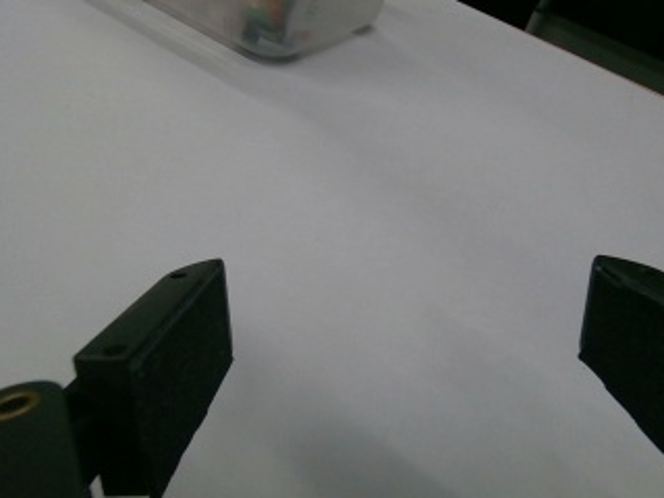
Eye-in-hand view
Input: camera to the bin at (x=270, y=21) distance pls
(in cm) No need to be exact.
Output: 24 cm
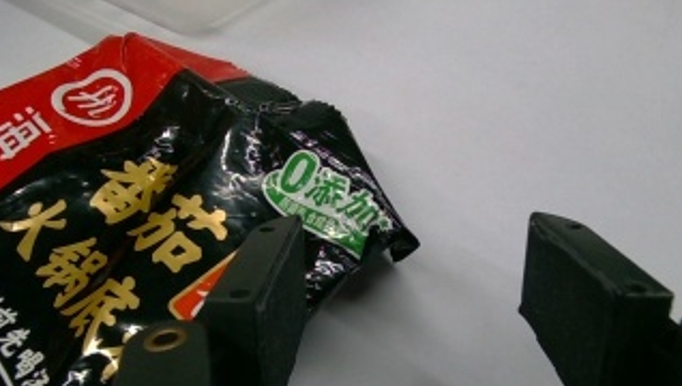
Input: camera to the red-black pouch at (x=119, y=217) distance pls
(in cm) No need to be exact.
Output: 14 cm
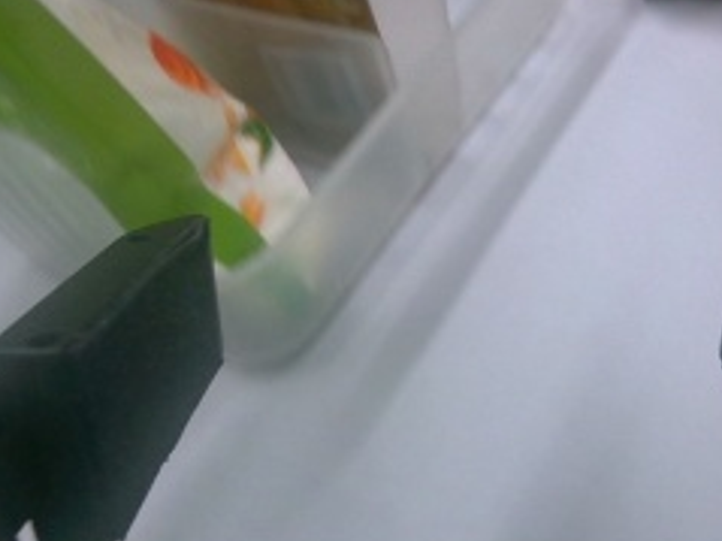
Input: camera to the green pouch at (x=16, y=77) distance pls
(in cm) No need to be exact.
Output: 13 cm
